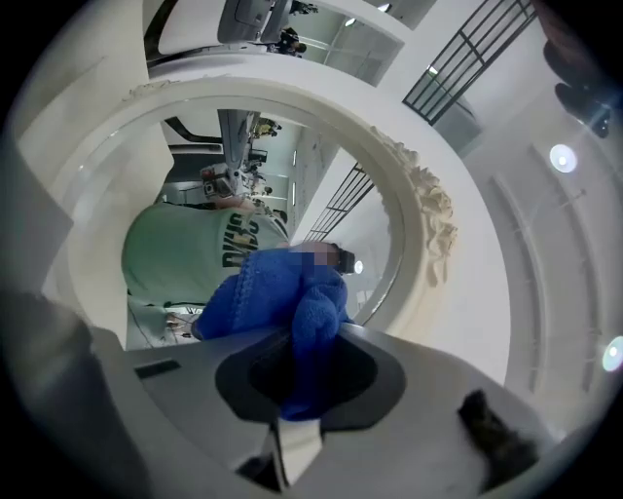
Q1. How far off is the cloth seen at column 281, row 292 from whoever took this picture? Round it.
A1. 11 centimetres

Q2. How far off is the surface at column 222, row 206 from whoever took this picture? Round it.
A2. 61 centimetres

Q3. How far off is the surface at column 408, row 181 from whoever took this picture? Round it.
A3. 20 centimetres

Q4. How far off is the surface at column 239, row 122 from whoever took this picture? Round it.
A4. 64 centimetres

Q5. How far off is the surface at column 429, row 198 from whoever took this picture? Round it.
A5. 19 centimetres

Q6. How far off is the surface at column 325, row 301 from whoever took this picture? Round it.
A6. 10 centimetres

